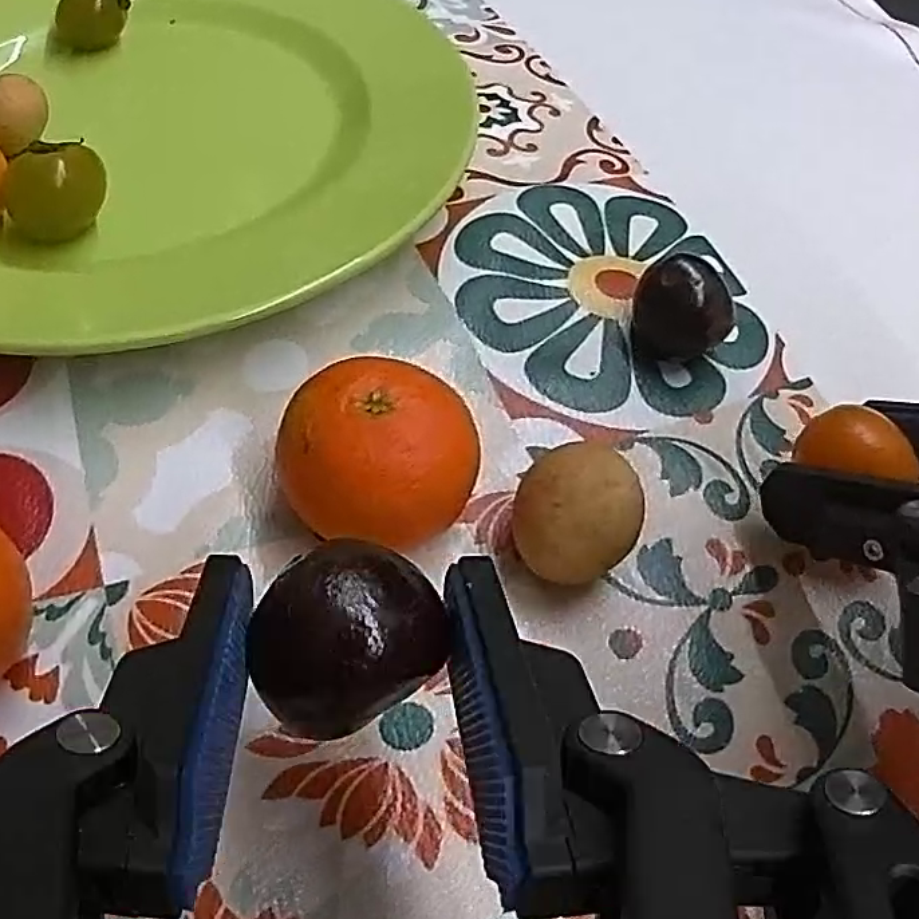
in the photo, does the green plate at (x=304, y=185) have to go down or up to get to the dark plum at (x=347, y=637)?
down
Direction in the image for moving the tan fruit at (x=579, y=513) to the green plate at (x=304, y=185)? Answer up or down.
up
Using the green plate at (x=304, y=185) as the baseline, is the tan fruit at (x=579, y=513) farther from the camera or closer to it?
closer
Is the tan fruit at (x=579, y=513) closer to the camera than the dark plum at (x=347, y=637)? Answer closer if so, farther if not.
farther
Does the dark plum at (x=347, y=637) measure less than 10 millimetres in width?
no
